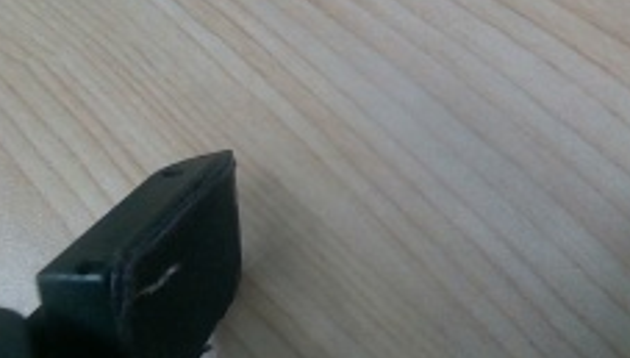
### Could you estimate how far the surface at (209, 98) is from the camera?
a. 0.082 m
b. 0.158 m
b

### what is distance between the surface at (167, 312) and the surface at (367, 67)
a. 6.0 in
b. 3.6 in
b

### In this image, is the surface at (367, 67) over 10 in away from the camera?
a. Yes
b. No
b

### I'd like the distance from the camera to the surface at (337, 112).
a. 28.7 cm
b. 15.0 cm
b

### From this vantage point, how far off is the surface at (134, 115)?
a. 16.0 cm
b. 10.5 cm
a

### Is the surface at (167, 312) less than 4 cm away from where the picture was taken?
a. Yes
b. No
b

